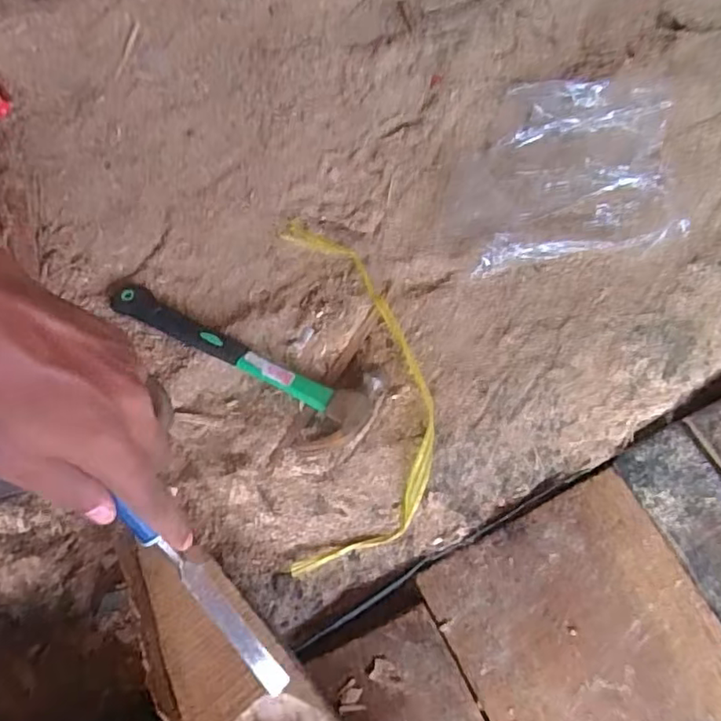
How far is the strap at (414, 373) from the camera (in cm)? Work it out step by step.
Edges: (300, 222), (309, 573)
Actual size: about 30.8 cm
Size in pixels = sqrt((309 - 300)^2 + (573 - 222)^2) = 351 px
Focal length: about 590 px
Depth = focal length * actual size / size in pixels = 590 * 30.8 / 351 = 51.8 cm
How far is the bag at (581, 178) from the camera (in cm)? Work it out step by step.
Edges: (445, 226), (689, 226)
Actual size: about 24.0 cm
Size in pixels = 689 - 445 = 244 px
Depth = focal length * actual size / size in pixels = 590 * 24.0 / 244 = 58.0 cm
